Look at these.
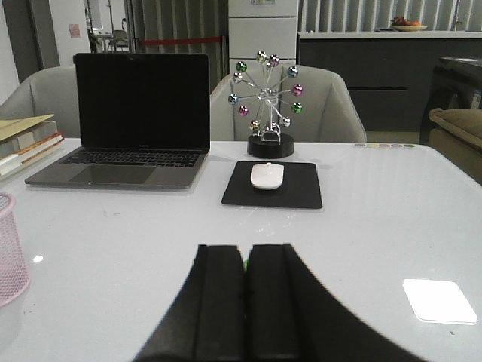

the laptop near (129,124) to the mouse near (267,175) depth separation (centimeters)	18.7
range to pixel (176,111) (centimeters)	82.2
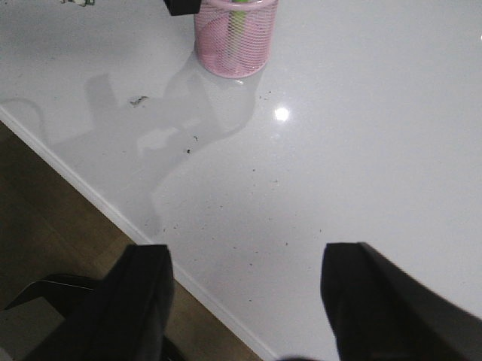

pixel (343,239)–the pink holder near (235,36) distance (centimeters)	20.7
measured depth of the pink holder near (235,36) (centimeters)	33.5
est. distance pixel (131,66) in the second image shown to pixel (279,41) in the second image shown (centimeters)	16.3
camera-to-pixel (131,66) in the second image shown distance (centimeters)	39.0
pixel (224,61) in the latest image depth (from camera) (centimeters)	37.0
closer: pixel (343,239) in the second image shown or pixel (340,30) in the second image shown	pixel (343,239) in the second image shown
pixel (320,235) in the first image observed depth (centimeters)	51.6
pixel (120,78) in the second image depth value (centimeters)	38.3
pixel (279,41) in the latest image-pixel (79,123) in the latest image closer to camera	pixel (79,123) in the latest image
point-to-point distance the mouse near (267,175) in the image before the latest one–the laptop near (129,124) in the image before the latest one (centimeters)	37.1
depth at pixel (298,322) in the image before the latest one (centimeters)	8.1
